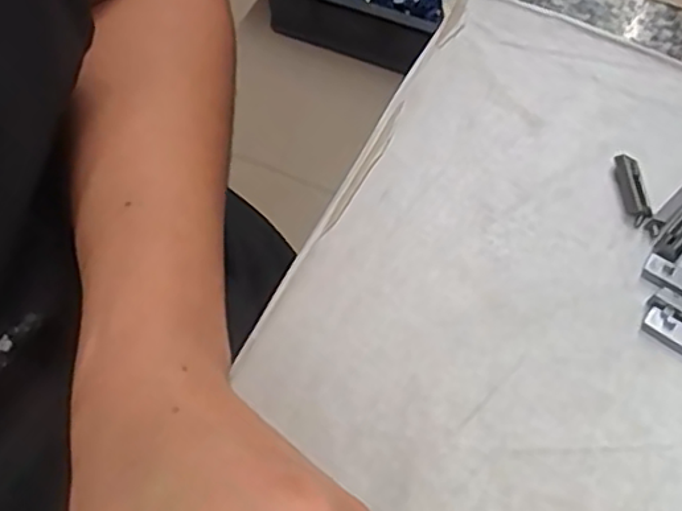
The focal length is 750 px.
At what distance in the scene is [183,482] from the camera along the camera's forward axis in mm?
160

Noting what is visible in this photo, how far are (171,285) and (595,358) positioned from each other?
5.10 inches

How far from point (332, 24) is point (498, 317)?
1091mm

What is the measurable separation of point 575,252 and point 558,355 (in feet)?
0.122

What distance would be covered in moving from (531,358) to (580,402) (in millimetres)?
19

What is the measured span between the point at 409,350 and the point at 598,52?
0.470 ft

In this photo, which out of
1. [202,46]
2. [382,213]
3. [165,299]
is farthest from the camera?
[202,46]

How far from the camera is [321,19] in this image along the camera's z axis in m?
1.257

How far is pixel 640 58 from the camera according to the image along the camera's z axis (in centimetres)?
28.6

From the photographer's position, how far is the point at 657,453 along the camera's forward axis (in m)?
0.219

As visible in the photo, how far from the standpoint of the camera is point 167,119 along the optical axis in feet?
0.889

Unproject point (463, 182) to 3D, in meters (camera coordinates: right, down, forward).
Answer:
(0.043, -0.026, 0.266)

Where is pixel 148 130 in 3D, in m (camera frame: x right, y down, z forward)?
(-0.068, -0.044, 0.263)

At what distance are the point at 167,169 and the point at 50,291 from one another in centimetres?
5.8

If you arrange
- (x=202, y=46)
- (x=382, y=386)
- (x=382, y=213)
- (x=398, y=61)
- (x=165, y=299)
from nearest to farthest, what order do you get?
(x=165, y=299)
(x=382, y=386)
(x=382, y=213)
(x=202, y=46)
(x=398, y=61)

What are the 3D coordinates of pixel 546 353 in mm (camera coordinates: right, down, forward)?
(63, 30, 233)

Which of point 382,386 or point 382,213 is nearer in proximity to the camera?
point 382,386

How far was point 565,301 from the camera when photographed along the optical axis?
0.790 feet

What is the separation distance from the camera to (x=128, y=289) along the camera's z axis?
208 mm

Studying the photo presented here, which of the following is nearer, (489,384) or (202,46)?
(489,384)

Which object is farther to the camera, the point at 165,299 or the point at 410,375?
the point at 410,375

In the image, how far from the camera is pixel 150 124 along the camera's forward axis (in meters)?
0.265

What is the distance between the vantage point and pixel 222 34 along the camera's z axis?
311mm
